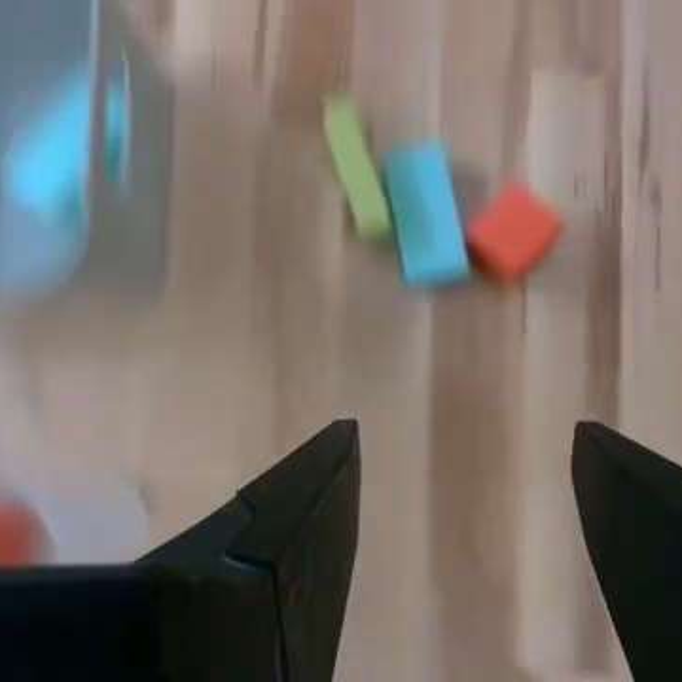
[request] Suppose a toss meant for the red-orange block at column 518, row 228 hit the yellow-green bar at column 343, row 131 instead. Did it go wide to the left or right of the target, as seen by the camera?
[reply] left
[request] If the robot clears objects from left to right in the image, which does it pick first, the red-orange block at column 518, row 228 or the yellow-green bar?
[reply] the yellow-green bar
